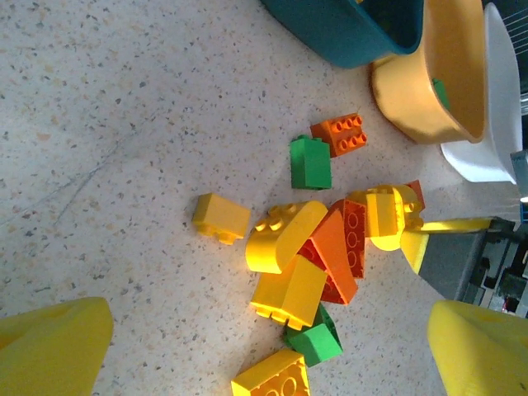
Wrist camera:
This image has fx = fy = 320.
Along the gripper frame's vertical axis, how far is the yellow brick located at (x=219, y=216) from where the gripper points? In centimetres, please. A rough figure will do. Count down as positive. +3
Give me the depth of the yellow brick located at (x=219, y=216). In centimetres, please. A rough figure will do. 20
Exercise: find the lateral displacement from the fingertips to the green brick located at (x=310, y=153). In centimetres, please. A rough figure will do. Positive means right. +3
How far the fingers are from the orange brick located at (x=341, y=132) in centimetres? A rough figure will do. 21
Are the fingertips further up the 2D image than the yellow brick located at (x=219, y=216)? no
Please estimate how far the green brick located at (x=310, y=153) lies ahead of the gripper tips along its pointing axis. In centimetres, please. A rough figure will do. 18
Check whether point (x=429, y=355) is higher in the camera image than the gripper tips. no
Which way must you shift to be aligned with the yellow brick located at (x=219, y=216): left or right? left
